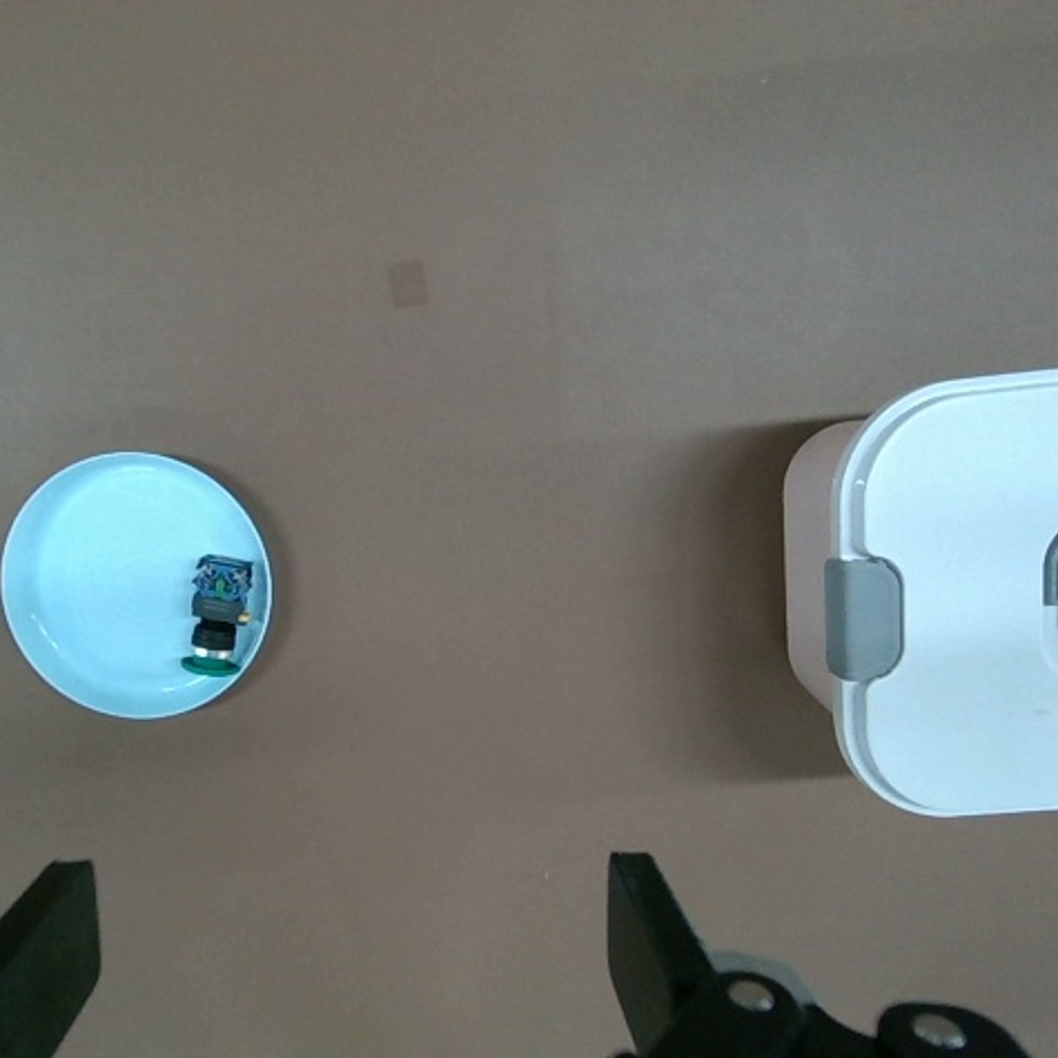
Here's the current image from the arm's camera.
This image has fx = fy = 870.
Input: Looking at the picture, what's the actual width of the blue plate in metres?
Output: 0.18 m
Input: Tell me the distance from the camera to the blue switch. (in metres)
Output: 0.58 m
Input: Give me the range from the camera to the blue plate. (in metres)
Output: 0.60 m
